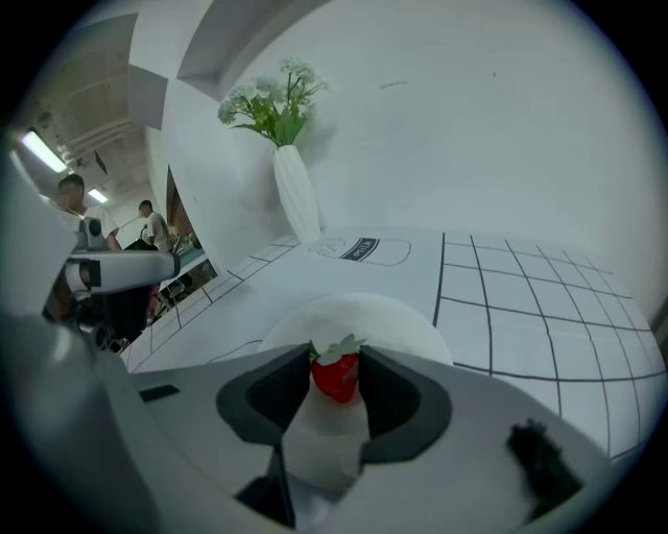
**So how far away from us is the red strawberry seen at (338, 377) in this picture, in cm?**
Roughly 9.3cm.

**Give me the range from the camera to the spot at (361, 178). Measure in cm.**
Roughly 31.0cm.

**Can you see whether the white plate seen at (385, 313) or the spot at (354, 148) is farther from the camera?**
The spot at (354, 148).

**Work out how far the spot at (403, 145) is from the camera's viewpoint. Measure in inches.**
Roughly 9.1in.

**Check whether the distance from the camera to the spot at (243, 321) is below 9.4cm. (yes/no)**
No.

